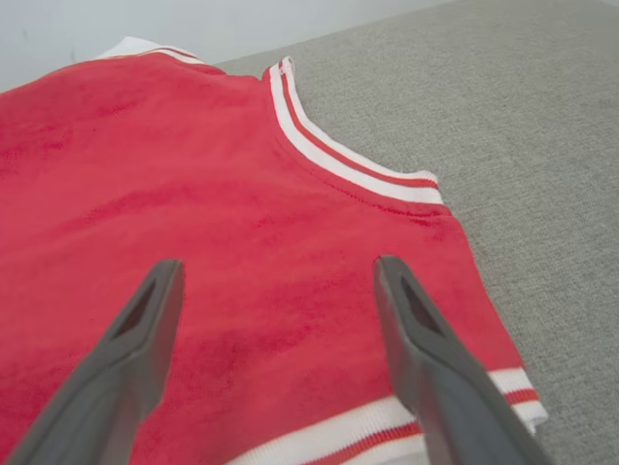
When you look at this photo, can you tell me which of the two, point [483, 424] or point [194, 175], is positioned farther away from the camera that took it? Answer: point [194, 175]
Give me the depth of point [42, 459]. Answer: 6.1 cm
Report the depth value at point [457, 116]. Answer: 24.8 cm
